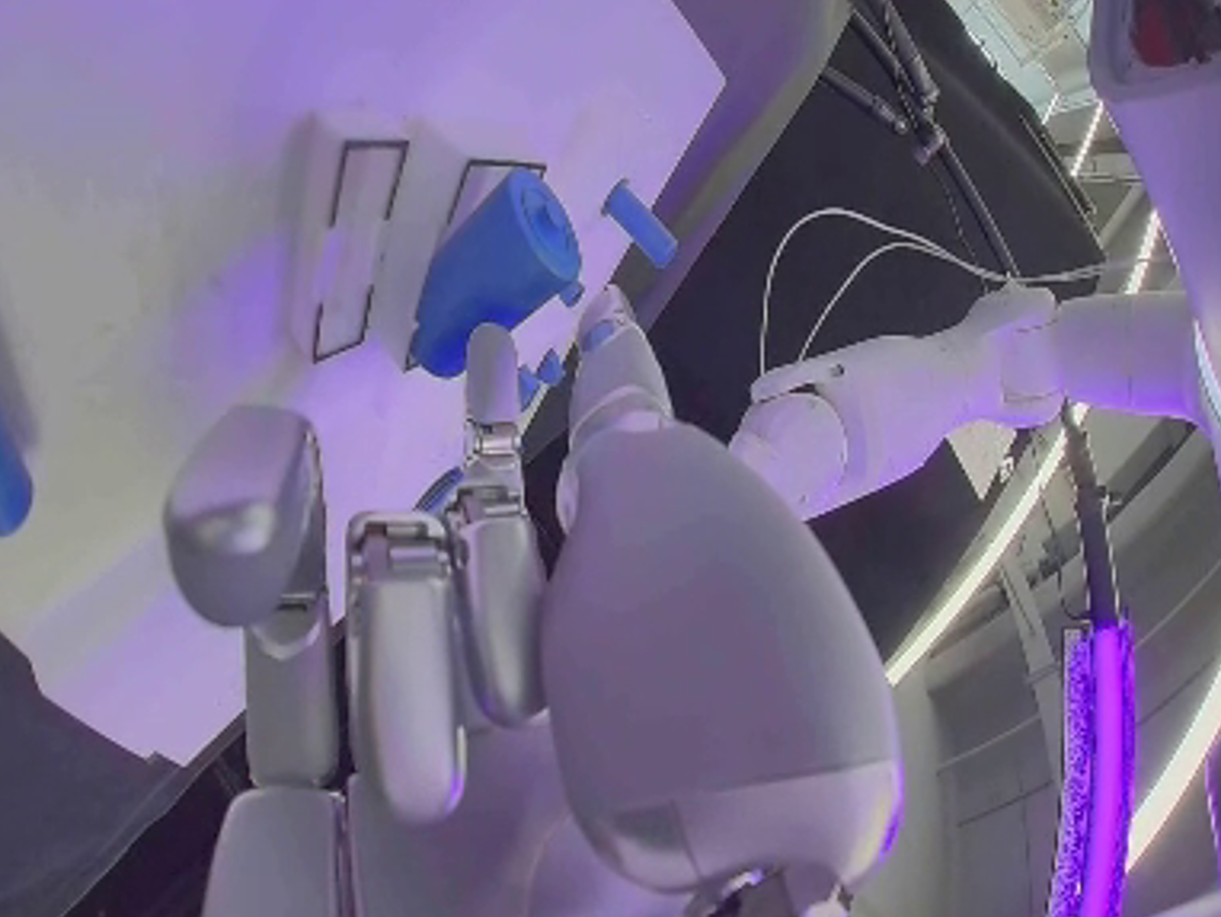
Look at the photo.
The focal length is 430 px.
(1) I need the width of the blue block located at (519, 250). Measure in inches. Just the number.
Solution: 1.2
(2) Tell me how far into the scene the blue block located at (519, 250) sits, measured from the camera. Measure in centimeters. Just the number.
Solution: 11.1
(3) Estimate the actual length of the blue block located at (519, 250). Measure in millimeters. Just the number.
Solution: 61
